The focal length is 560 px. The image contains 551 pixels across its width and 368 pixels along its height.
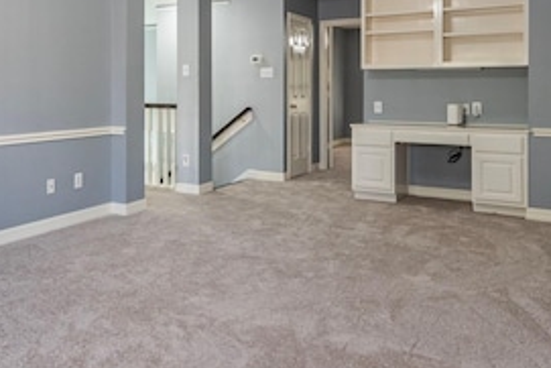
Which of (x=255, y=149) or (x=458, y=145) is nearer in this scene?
(x=458, y=145)

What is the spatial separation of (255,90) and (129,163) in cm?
282

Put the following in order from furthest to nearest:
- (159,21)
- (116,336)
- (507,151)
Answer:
(159,21) → (507,151) → (116,336)

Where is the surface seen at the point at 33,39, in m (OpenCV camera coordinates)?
(-2.01, -1.19, 4.28)

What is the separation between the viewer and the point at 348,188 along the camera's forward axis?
23.4 feet

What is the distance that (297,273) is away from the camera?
13.0ft

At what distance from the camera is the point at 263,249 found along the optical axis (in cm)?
449

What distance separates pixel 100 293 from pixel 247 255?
1.25m

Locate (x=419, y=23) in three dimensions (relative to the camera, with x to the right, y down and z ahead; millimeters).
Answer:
(1616, -1879, 6591)

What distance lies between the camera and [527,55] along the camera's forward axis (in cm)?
582

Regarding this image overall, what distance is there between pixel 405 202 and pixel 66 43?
393 cm

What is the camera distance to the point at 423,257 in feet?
14.6

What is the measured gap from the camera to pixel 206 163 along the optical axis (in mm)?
6586

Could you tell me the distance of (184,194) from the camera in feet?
21.1

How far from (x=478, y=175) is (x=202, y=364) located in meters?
4.15

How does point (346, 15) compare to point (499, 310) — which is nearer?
point (499, 310)

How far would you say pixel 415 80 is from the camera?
6.81 meters

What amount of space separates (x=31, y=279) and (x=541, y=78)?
470 centimetres

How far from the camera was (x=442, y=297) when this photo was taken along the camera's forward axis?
3634 millimetres

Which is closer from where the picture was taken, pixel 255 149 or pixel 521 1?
pixel 521 1

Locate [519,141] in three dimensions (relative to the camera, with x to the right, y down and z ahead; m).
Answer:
(2.24, -0.46, 5.76)

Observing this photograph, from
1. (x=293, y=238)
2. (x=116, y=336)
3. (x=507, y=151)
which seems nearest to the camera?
(x=116, y=336)

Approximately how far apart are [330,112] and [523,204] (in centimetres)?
365
